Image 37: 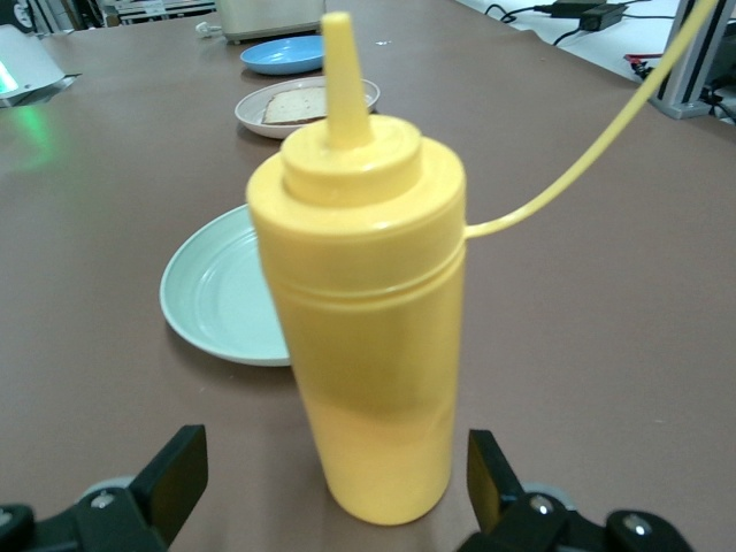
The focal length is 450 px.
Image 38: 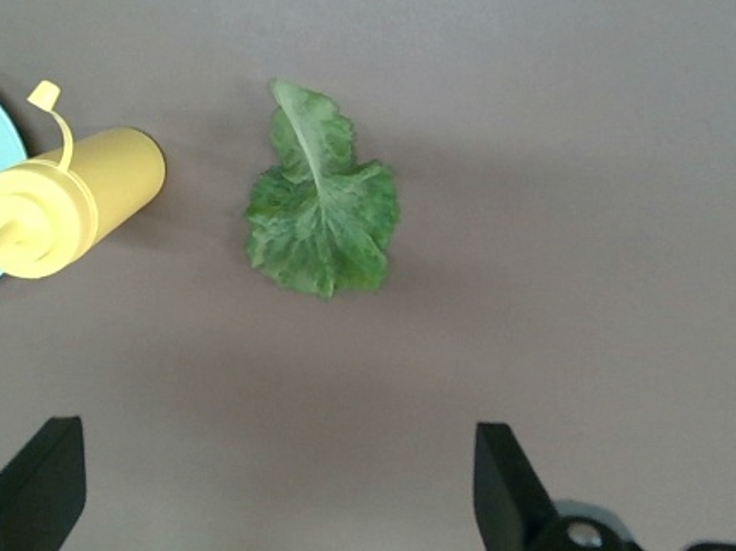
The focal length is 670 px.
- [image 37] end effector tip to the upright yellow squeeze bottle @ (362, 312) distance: 2.8 in
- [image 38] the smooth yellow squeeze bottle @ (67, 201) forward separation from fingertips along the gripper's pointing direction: 7.8 in
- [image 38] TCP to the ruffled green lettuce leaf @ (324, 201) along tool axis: 13.3 in
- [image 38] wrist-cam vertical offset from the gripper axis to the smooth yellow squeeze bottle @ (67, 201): up: 1.4 in
